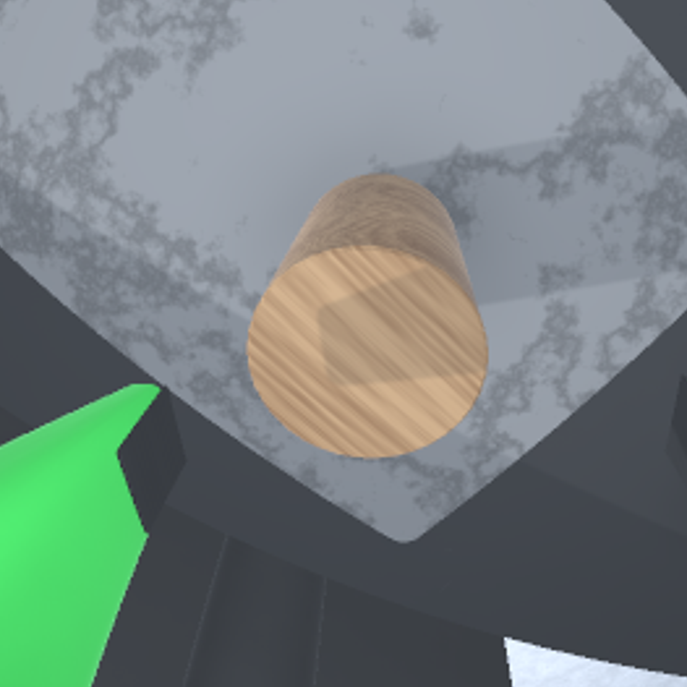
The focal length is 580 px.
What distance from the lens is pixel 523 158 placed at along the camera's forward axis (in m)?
0.17

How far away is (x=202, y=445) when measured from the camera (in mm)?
242

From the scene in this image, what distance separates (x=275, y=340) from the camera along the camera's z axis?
125 millimetres

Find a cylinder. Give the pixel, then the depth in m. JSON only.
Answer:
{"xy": [369, 325], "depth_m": 0.121}

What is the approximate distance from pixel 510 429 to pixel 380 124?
0.420ft

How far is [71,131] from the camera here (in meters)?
0.18

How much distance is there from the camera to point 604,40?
0.15m

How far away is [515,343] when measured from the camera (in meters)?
0.21

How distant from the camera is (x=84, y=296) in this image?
21.4cm

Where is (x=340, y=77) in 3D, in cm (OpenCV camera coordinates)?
(-0.3, -8.3, 16.9)

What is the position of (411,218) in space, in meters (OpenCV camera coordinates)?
(0.016, -0.031, 0.139)

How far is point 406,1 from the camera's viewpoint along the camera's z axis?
156mm
